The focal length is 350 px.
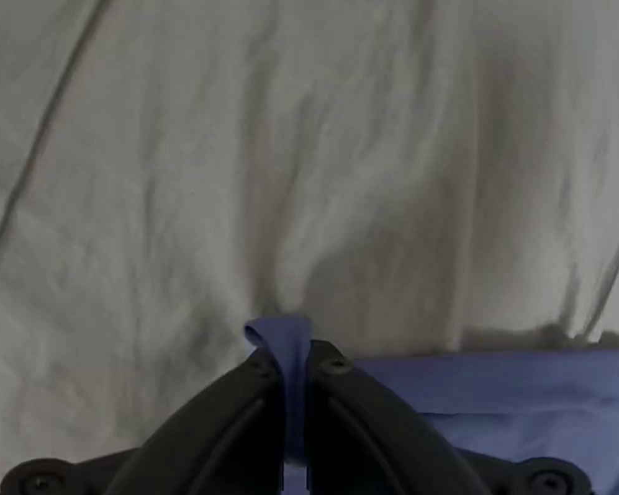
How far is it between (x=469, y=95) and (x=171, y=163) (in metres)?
0.102

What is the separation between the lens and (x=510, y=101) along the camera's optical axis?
113 mm

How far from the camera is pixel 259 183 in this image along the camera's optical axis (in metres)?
0.100

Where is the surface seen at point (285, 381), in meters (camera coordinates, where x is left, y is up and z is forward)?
(0.006, -0.037, 0.093)

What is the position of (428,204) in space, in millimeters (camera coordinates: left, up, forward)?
(-39, 14, 113)

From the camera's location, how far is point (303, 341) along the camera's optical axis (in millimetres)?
107

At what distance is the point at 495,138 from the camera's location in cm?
11.4

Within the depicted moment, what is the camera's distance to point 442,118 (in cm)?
10.8

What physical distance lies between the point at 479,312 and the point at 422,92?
8.4 centimetres

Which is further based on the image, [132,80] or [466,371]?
[466,371]

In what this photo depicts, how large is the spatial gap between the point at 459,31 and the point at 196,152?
101 mm

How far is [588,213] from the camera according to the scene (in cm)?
13.3

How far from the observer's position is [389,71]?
0.334 ft

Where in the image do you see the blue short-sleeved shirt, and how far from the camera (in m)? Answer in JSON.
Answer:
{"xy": [536, 405], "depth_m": 0.142}

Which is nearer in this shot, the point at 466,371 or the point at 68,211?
the point at 68,211

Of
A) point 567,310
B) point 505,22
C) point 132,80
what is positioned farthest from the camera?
point 567,310

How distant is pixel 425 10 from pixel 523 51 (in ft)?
0.158

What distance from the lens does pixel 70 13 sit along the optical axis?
0.252 ft
